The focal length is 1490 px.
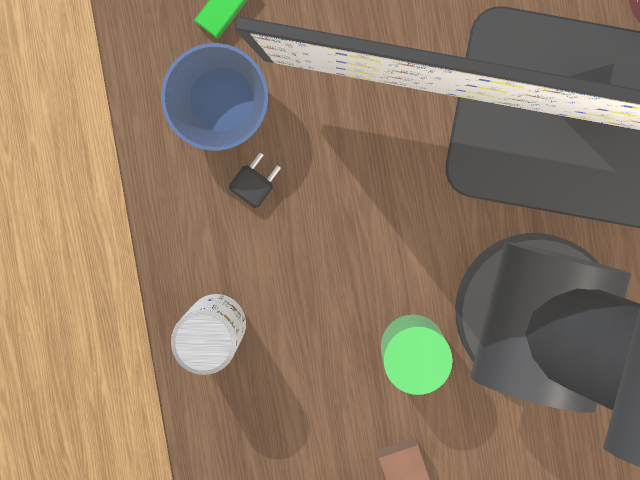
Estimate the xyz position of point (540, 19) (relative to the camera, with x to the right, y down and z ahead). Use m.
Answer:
(0.193, -0.193, 1.301)

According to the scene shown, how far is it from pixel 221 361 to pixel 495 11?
392 mm

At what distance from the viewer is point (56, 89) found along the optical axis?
2.215 meters

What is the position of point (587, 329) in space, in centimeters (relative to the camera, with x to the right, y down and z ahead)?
(19.8, 6.6, 109.7)

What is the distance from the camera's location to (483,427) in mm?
1336

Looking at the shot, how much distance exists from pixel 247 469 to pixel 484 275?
0.277 m

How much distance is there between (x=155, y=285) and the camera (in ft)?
4.367

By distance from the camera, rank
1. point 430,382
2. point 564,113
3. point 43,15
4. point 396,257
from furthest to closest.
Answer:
point 43,15, point 396,257, point 430,382, point 564,113

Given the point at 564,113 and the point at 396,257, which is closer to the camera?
the point at 564,113

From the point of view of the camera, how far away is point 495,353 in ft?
3.899

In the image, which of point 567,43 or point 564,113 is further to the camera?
point 567,43

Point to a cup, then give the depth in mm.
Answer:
(214, 96), 1315 mm

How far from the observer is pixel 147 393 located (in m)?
2.244

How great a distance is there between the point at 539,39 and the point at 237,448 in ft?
1.485

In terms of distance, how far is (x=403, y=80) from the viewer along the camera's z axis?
110.1cm

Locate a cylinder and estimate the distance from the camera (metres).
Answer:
(416,355), 1.243 metres

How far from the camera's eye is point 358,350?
4.372 ft

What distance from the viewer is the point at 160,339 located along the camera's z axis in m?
1.334

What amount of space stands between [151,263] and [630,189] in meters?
0.430
